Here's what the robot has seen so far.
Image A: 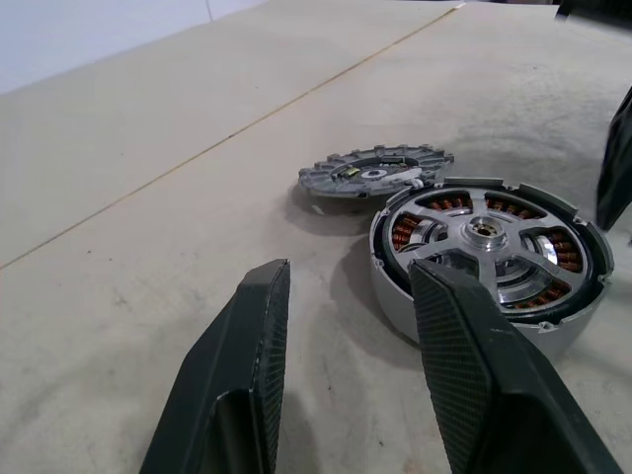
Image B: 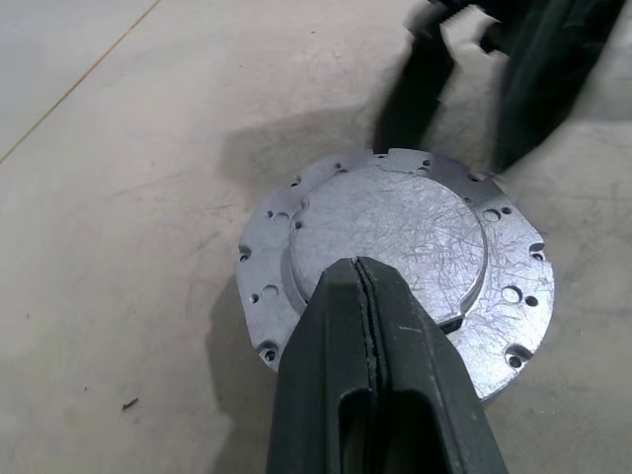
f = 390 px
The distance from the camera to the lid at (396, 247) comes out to 4.3 inches.
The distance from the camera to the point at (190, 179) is 7.5 inches.
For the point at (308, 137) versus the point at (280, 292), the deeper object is the point at (308, 137).
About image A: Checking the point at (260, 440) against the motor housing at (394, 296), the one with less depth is the point at (260, 440).
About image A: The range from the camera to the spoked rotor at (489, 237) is 6.2 inches.
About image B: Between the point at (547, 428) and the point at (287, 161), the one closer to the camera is the point at (547, 428).
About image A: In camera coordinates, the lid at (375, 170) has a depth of 8.5 inches.
